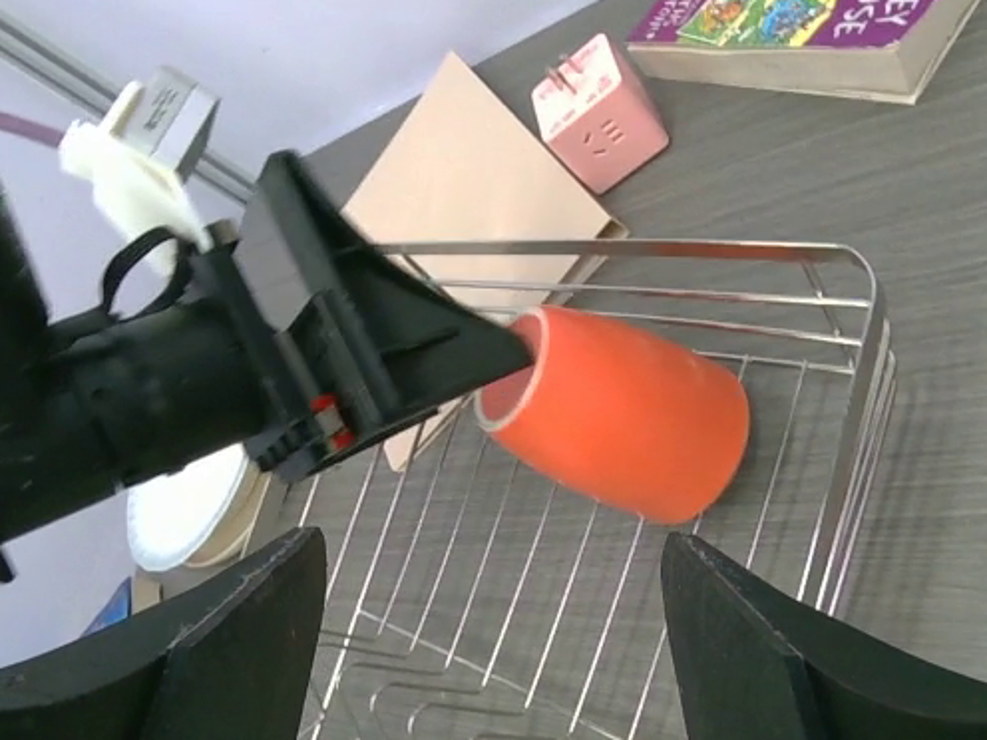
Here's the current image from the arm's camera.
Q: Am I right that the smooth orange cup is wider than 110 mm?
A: no
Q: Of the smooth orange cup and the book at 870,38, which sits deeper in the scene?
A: The book lies farther out.
